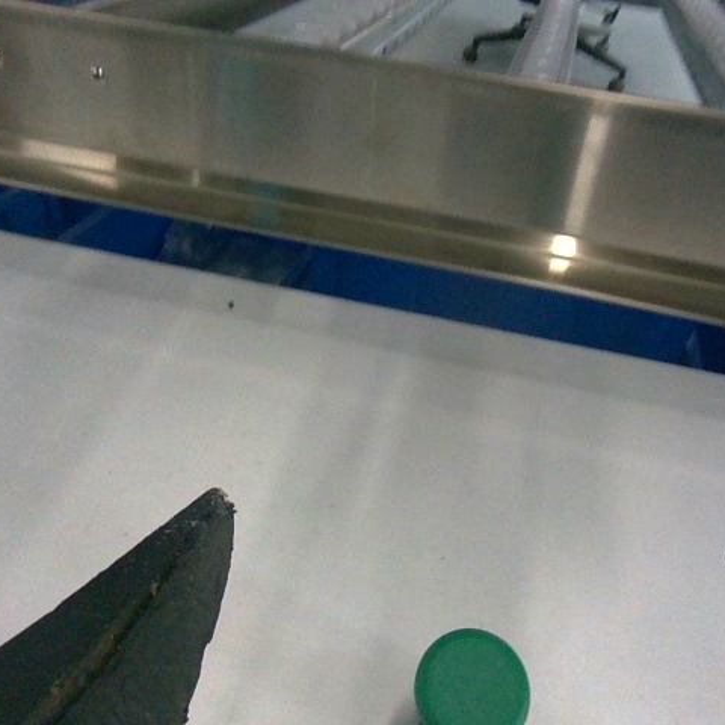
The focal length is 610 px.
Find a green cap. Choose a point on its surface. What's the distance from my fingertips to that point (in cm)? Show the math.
Where the fingertips would meet: pixel (480, 511), depth ≈ 10.1 cm
Green cap: pixel (472, 677), depth ≈ 19.1 cm
Forward = object depth - fingertip depth = 19.1 - 10.1 = 9.0 cm
Right of the fingertips ≈ 0.5 cm
Down from the fingertips ≈ 7.3 cm
Distance = sqrt(forward^2 + right^2 + down^2) = sqrt(9.0^2 + 0.5^2 + 7.3^2) = 11.6 cm
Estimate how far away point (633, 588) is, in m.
0.292
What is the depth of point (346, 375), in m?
0.364
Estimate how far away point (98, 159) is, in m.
0.319
